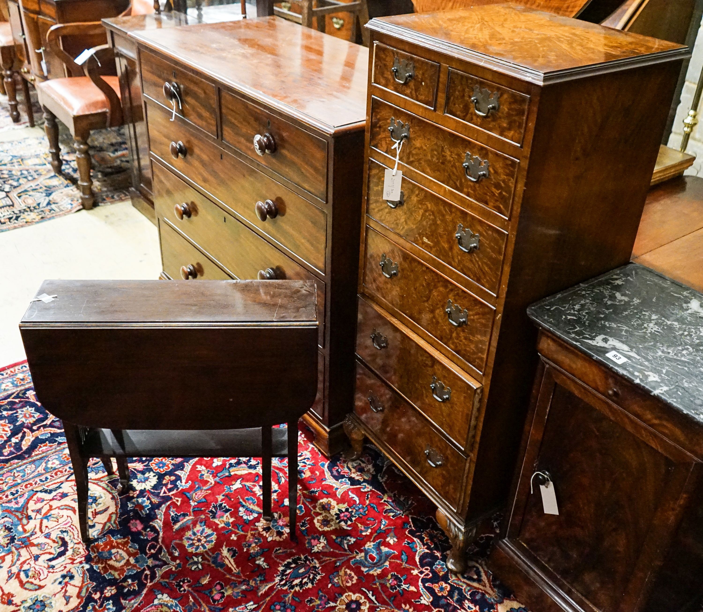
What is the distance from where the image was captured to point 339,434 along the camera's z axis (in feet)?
7.52

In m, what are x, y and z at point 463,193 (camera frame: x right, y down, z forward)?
(0.24, -0.25, 1.50)

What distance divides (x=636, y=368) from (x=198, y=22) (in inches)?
118

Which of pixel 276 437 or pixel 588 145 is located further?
pixel 276 437

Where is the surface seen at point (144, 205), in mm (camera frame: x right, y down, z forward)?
(-1151, -561, 3793)

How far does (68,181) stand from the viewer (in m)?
4.17

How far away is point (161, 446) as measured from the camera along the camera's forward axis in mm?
1936

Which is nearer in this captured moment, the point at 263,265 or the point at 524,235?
the point at 524,235

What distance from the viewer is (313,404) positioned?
2.23 m

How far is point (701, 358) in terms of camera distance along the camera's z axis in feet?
4.56

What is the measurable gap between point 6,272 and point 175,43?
1565mm

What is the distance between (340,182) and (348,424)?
2.66 ft

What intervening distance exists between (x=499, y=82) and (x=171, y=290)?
974 millimetres

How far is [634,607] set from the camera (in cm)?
151

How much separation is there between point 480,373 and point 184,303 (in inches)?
29.8

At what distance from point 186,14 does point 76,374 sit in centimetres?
260

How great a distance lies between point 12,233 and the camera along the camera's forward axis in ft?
11.8

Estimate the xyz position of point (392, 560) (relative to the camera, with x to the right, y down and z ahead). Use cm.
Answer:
(12, 73, 195)

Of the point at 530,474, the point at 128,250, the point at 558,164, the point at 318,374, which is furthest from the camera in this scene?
the point at 128,250

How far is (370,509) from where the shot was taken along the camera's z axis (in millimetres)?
2109

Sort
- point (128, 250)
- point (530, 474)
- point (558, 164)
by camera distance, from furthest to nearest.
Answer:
point (128, 250), point (530, 474), point (558, 164)

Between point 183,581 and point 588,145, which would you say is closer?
point 588,145

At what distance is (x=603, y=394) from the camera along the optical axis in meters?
1.43
